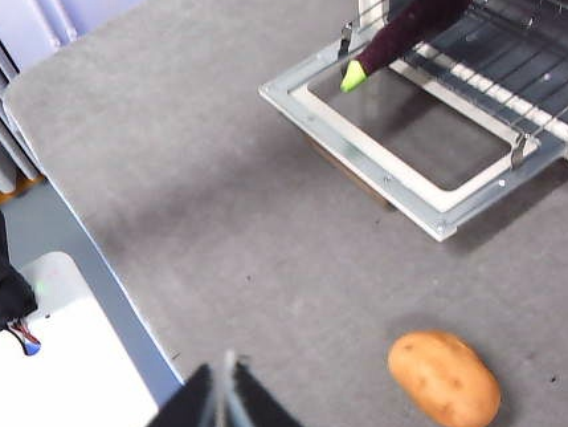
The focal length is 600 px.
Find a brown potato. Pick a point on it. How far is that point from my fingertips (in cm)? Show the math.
Where the fingertips would meet: pixel (222, 377), depth ≈ 13.4 cm
Brown potato: pixel (432, 364), depth ≈ 46.7 cm
Forward = object depth - fingertip depth = 46.7 - 13.4 = 33.3 cm
Right of the fingertips ≈ 16.3 cm
Down from the fingertips ≈ 5.4 cm
Distance = √(forward² + right² + down²) = √(33.3² + 16.3² + 5.4²) = 37.5 cm
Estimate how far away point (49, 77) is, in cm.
86.5
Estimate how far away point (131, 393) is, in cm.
56.6
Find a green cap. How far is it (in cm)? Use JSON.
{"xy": [355, 74], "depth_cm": 59.8}
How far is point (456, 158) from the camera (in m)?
0.635
